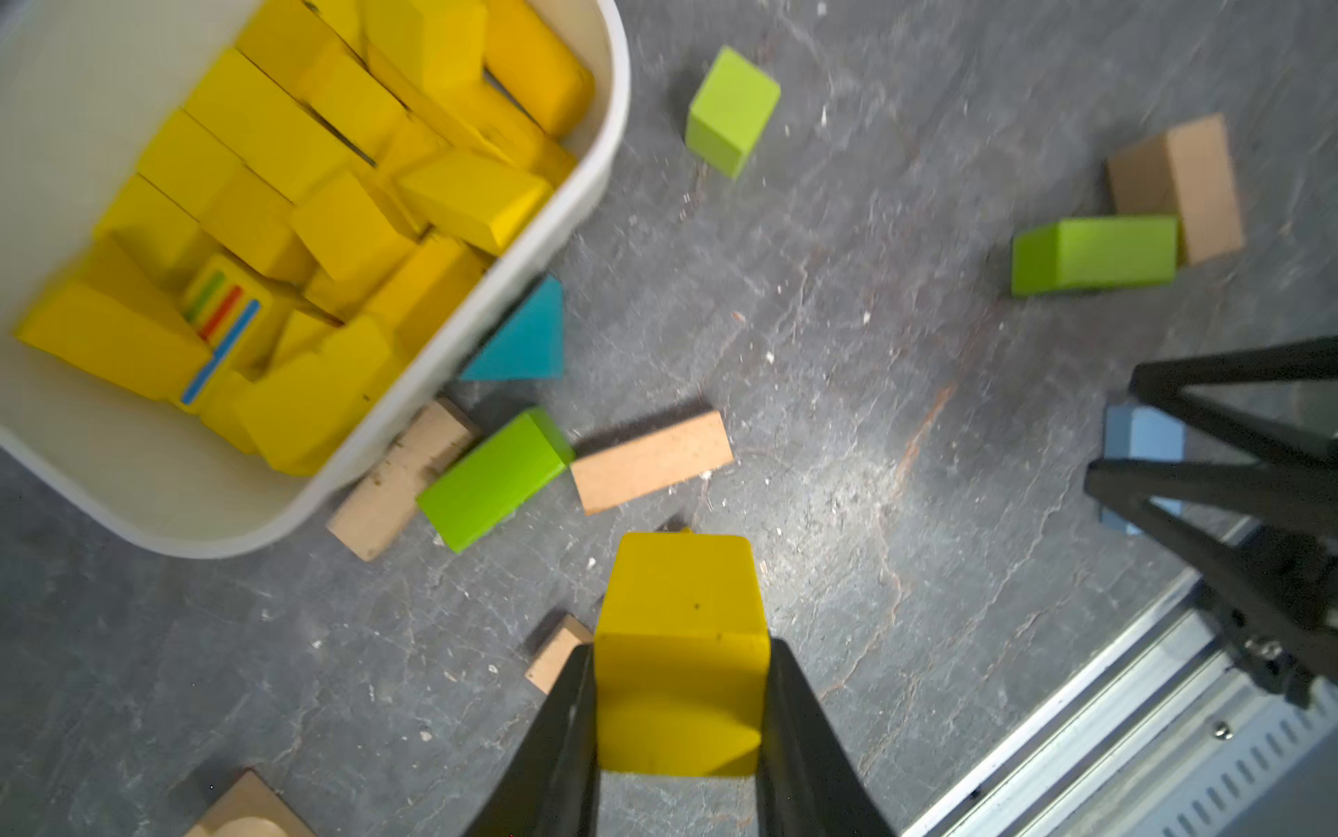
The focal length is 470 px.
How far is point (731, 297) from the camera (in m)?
0.229
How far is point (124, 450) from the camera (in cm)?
17.2
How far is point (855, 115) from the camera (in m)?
0.227
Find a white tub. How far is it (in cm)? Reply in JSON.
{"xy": [160, 503], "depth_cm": 16.7}
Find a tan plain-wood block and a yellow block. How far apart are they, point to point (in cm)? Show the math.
Tan plain-wood block: pixel (666, 457), depth ≈ 21.8 cm
Yellow block: pixel (680, 635), depth ≈ 7.7 cm
Difference in the image plane ≈ 1.4 cm
Depth difference = 21.8 − 7.7 = 14.1 cm
Distance = √(difference in the image plane² + depth difference²) = √(1.4² + 14.1²) = 14.2 cm
